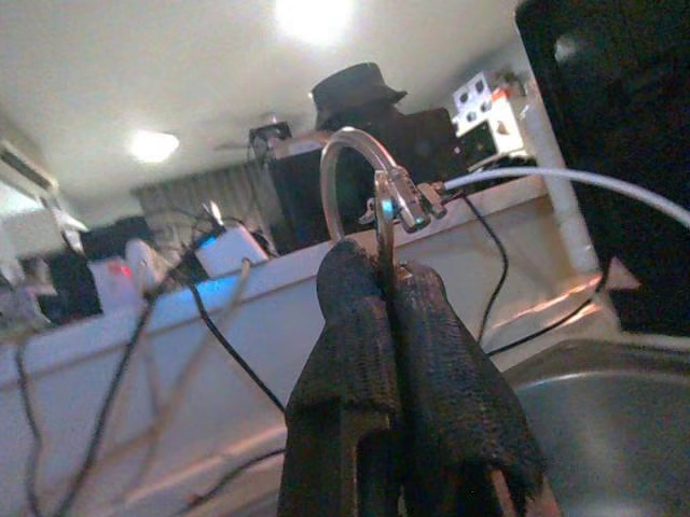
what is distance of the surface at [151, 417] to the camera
47.4 cm
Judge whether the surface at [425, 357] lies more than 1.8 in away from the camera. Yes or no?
Yes
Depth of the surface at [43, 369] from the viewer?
44.0 cm
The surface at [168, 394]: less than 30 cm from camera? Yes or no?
No
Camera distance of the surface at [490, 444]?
5.5 cm
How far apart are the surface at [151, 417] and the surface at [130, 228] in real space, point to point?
22.1 cm
